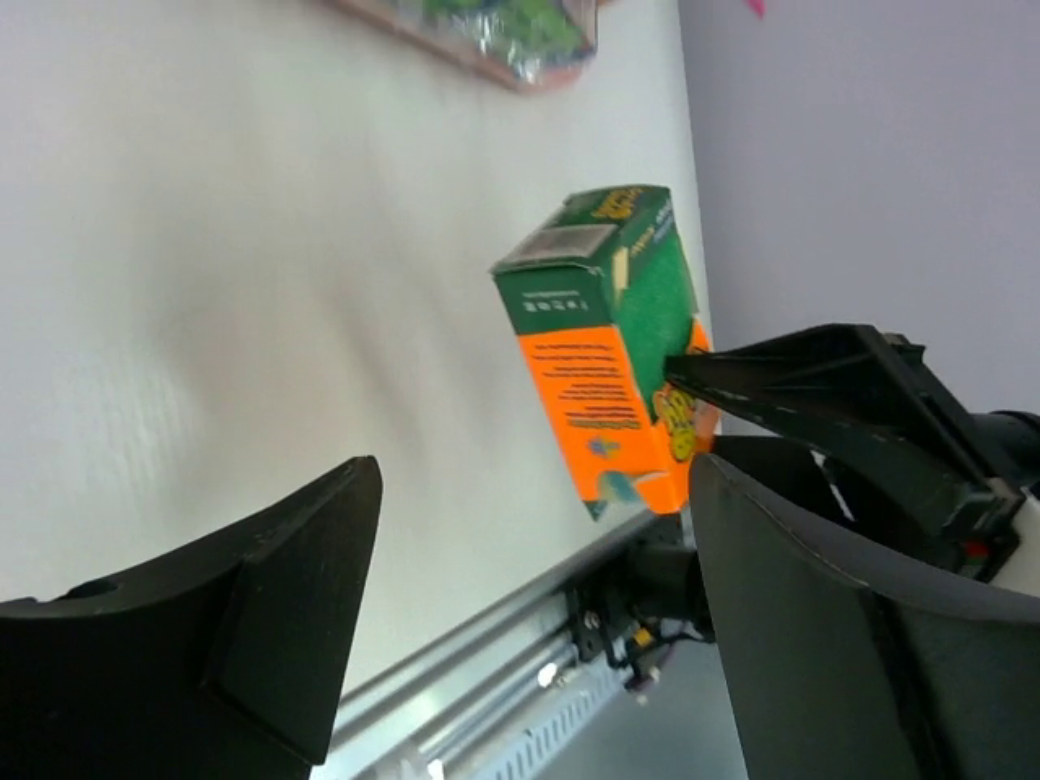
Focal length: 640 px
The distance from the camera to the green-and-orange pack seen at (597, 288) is 0.215 m.
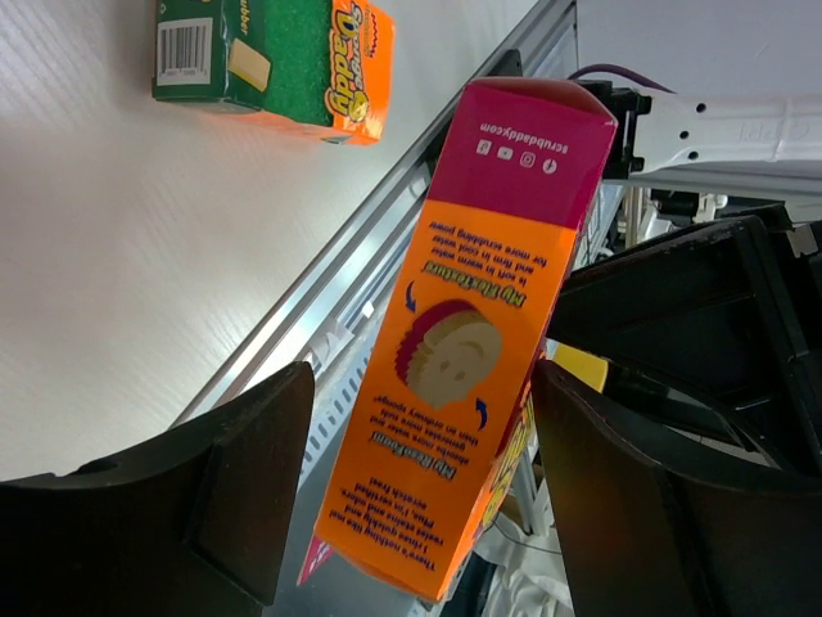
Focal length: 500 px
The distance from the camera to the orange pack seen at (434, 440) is 0.132 m.
